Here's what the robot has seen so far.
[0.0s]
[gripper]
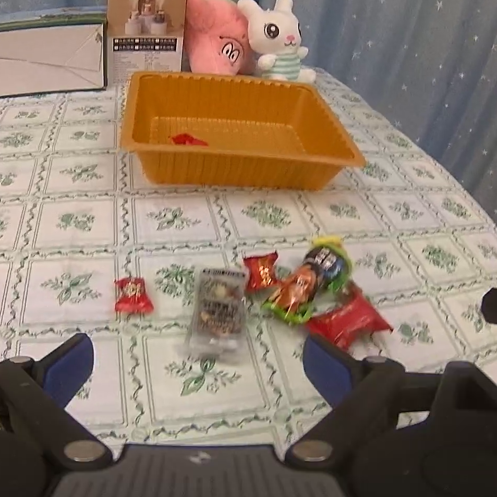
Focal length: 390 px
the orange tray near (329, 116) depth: 473 millimeters
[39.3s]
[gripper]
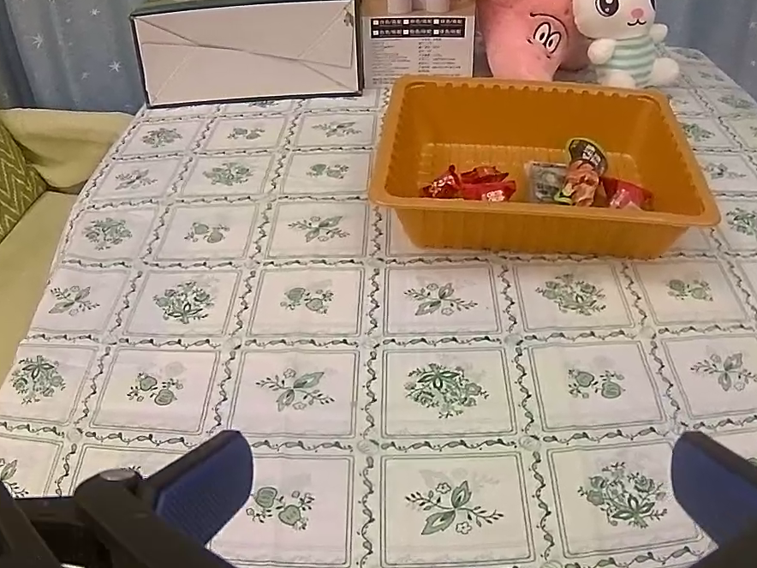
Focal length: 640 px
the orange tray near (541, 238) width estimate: 272 millimeters
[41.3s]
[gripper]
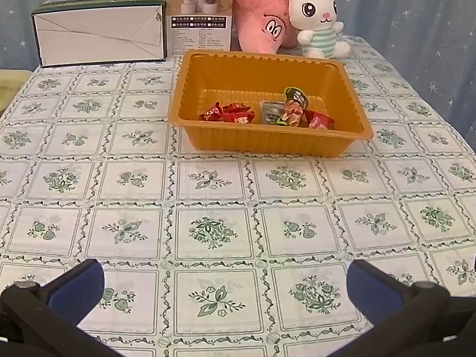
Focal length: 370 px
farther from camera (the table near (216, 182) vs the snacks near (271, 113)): The snacks
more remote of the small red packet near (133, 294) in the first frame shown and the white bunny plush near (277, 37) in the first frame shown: The white bunny plush
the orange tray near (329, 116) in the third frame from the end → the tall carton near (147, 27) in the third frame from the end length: 338 millimeters
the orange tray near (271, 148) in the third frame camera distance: 501 millimeters
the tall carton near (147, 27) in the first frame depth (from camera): 574 millimeters
